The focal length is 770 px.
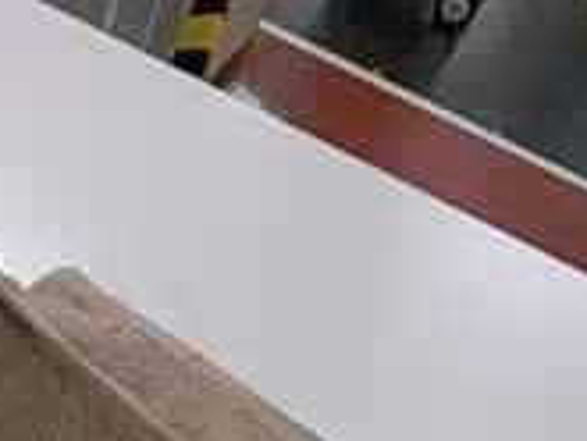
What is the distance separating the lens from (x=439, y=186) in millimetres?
2497

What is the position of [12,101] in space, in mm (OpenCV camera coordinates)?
(-151, -64, 404)

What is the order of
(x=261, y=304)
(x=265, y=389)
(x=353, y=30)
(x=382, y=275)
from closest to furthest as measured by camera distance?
(x=265, y=389), (x=261, y=304), (x=382, y=275), (x=353, y=30)

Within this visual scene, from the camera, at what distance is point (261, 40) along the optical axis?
2.874m

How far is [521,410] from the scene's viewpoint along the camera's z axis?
37.6cm

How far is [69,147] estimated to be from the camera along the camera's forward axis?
392 millimetres

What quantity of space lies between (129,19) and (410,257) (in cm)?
183.2

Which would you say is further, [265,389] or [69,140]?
[69,140]

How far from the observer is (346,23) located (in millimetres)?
3447

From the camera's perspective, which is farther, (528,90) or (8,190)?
(528,90)

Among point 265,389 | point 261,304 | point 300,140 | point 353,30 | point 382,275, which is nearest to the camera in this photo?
point 265,389

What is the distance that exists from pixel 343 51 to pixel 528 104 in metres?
0.938

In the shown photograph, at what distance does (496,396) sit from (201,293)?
0.151 m

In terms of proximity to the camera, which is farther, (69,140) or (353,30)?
(353,30)

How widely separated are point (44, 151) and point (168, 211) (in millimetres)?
70

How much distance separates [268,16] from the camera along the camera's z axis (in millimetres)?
3135

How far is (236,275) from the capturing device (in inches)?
14.48

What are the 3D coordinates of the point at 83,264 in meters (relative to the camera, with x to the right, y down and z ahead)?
(-0.092, 0.019, 0.329)

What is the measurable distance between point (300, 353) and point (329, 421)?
0.036 m

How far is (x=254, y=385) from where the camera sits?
1.027 feet

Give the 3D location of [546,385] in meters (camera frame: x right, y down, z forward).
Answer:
(0.126, 0.084, 0.400)

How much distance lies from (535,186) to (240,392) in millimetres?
2660

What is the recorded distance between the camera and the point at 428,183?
248.0 cm
